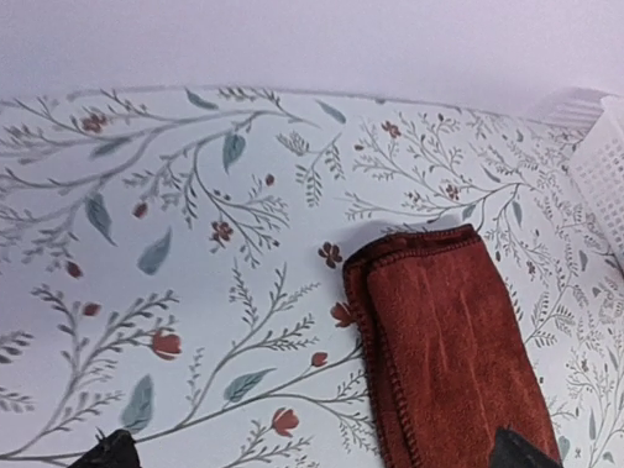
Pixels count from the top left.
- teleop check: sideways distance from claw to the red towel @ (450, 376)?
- 0.083 m to the right
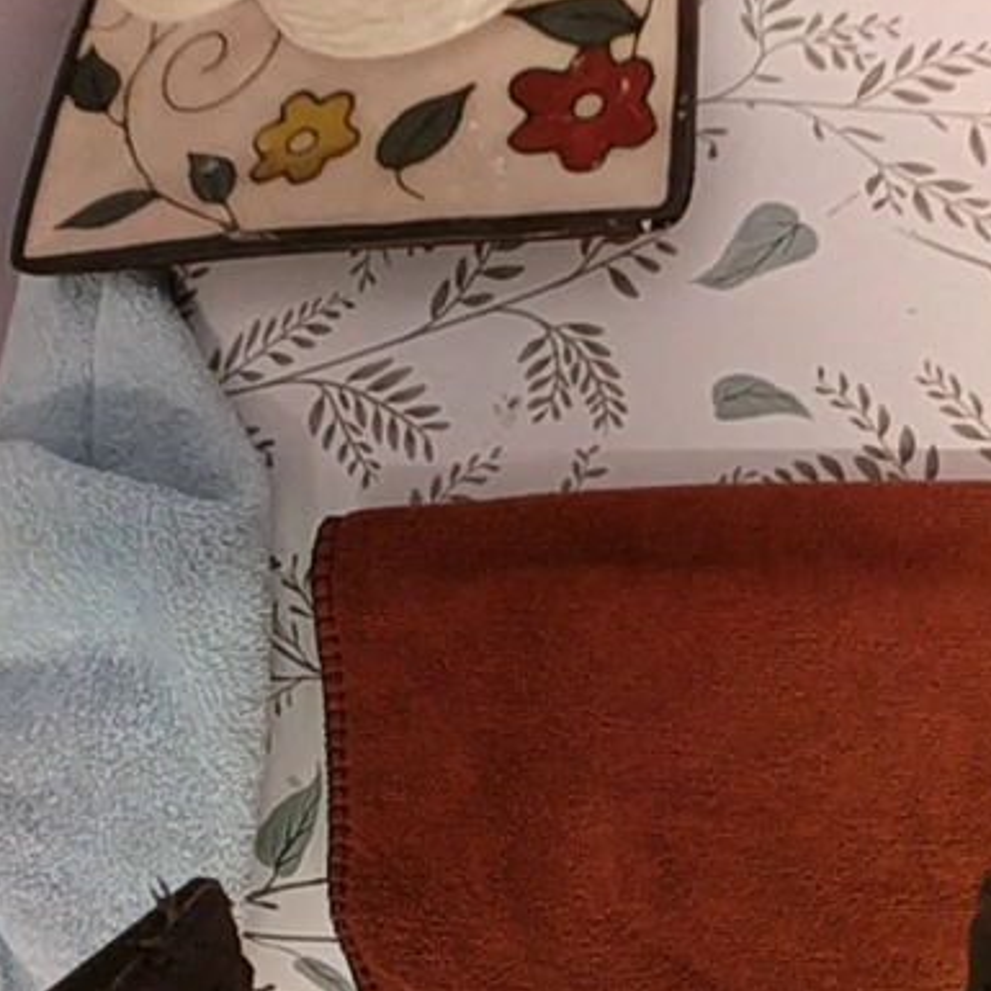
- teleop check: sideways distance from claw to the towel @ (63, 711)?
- 0.137 m to the left
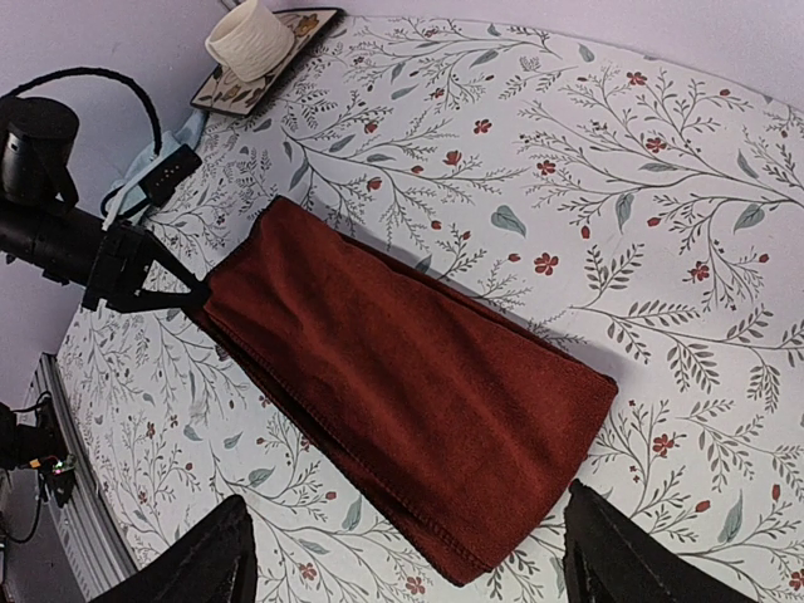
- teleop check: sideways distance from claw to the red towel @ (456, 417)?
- 0.032 m to the right
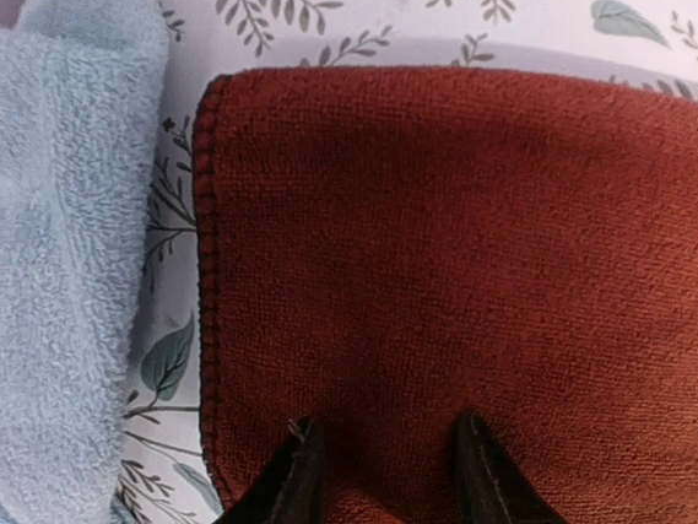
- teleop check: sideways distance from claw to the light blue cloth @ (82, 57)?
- 0.070 m to the left
